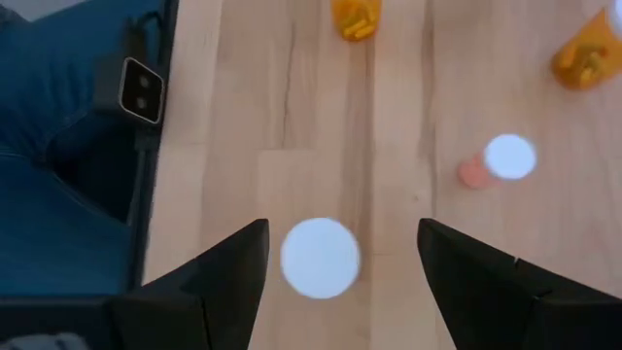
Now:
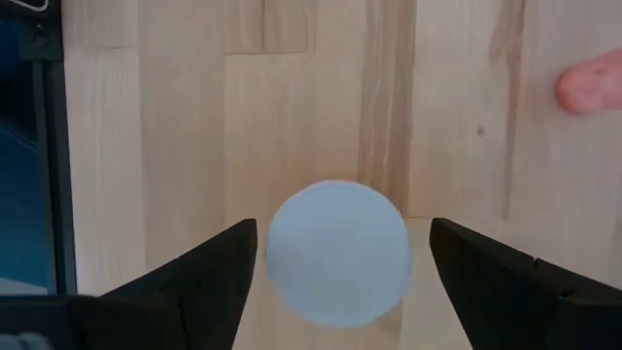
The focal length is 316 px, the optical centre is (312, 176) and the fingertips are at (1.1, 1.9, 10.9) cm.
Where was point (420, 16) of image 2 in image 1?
[376, 131]
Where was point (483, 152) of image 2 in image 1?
[418, 211]
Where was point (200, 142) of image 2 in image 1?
[239, 204]
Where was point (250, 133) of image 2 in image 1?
[272, 199]
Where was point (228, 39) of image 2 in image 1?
[262, 140]
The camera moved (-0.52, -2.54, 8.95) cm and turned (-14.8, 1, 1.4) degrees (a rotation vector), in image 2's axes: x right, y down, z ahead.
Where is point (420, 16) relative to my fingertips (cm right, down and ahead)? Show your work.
Same point in image 1: (376, 131)
Lens distortion: small
With the camera's turn undone = (376, 131) rotated by (14.8, -1, -1.4) degrees = (373, 41)
Parallax in x = 373 - 420 = -47 px
Pixels from centre = 373 - 312 = 61 px
Depth = (focal length × move right - pixels from centre × move ahead) / parallax = (316 × (-0.52) - 61 × 8.95) / (-47) = (-164.32 - 545.95) / (-47) = -710.27 / (-47) = 15.1 cm
Right of the camera = (x - centre x) × depth / focal length = (420 - 312) × 15.1 / 316 = 5.2 cm
Down from the camera = (y - centre y) × depth / focal length = (16 - 176) × 15.1 / 316 = -7.6 cm
From the fingertips = (right, down, depth) - fingertips = (5.2, -7.6, 15.1) - (1.1, 1.9, 10.9) = (4.1, -9.5, 4.2) cm
Between the fingers? no
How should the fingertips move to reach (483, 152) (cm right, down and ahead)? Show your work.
Same point in image 1: (418, 211)
Lens distortion: small
With the camera's turn undone = (418, 211) rotated by (14.8, -1, -1.4) degrees = (412, 126)
Parallax in x = 412 - 483 = -71 px
Pixels from centre = 412 - 312 = 100 px
Depth = (focal length × move right - pixels from centre × move ahead) / parallax = (316 × (-0.52) - 100 × 8.95) / (-71) = (-164.32 - 895) / (-71) = -1059.32 / (-71) = 14.9 cm
Right of the camera = (x - centre x) × depth / focal length = (483 - 312) × 14.9 / 316 = 8.1 cm
Down from the camera = (y - centre y) × depth / focal length = (152 - 176) × 14.9 / 316 = -1.1 cm
From the fingertips = (right, down, depth) - fingertips = (8.1, -1.1, 14.9) - (1.1, 1.9, 10.9) = (7.0, -3.0, 4.0) cm
Between the fingers? no
